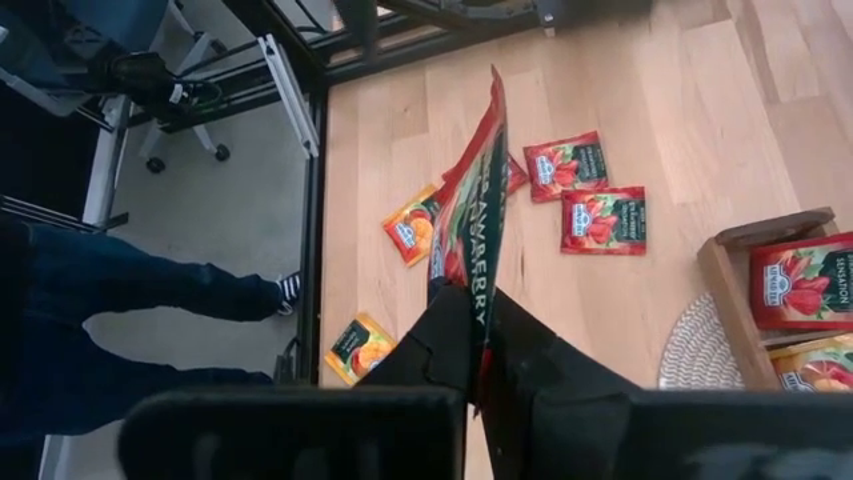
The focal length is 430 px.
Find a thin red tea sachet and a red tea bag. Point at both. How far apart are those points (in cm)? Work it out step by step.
Thin red tea sachet: pixel (801, 271), depth ~ 31.1 cm
Red tea bag: pixel (603, 212), depth ~ 41.9 cm
Offset across the image ~ 11.2 cm
Depth offset = 41.9 - 31.1 = 10.8 cm
Straight-line distance = sqrt(offset across the image**2 + depth offset**2) = sqrt(11.2**2 + 10.8**2) = 15.6 cm
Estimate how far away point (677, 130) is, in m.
0.42
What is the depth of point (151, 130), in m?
2.00
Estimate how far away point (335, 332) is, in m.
0.48
